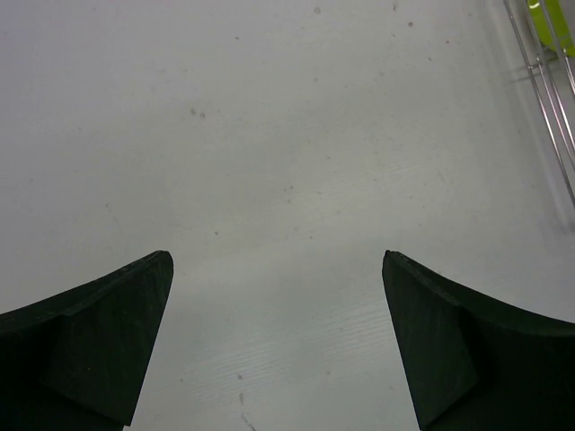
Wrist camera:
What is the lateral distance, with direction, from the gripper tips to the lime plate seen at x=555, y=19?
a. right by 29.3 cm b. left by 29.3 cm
a
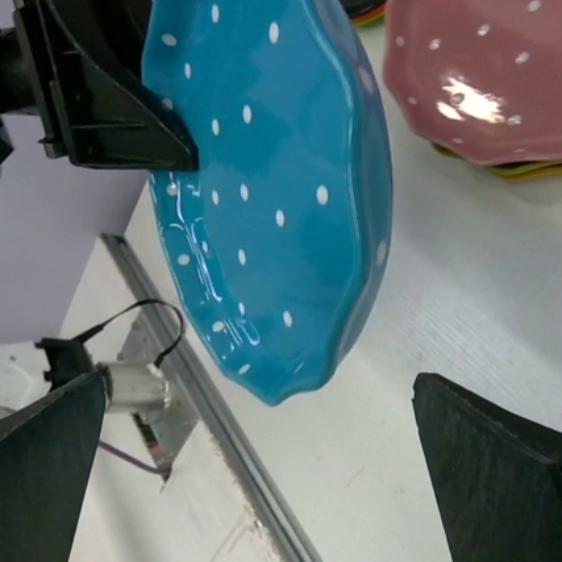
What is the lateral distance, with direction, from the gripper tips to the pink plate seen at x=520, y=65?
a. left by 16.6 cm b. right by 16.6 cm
b
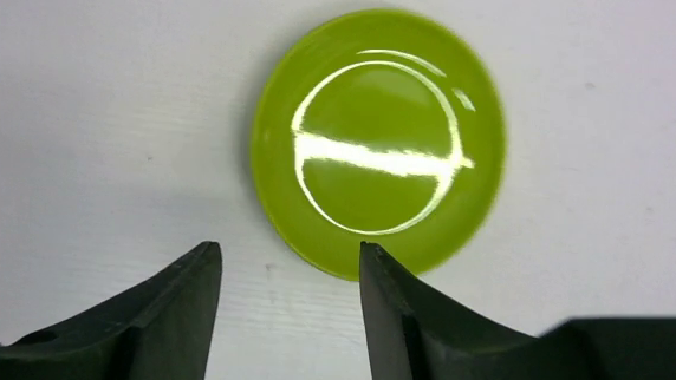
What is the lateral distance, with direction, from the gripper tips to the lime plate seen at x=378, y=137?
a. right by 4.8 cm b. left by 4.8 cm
a
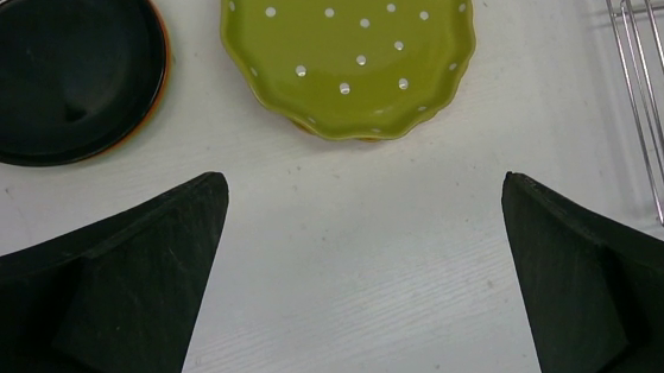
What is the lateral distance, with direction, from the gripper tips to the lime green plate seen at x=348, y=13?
left by 1.8 cm
